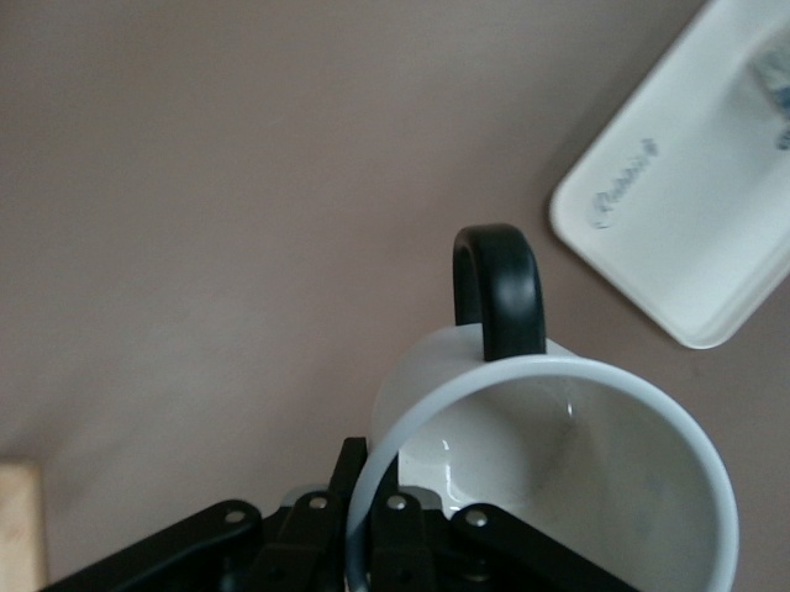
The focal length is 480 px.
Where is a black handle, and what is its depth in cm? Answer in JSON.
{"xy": [499, 290], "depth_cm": 12.0}
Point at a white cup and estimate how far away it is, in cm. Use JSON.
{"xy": [556, 456], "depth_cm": 19.8}
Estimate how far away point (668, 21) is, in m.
0.403
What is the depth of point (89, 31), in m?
0.372
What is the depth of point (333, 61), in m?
0.389
